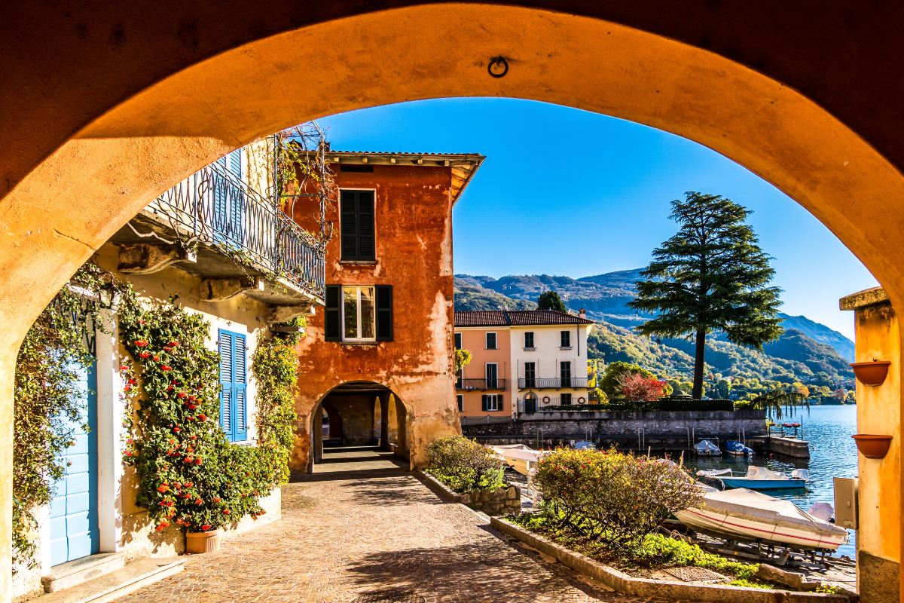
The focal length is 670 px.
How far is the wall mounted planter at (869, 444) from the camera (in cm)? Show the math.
Edge pixels: (851, 437), (892, 438)
True size ~ 38.2 cm
Size in the image = sqrt((892 - 851)**2 + (438 - 437)**2) = 41 px
Distance = focal length * true size / size in the image = 670 * 38.2 / 41 = 624.2 cm
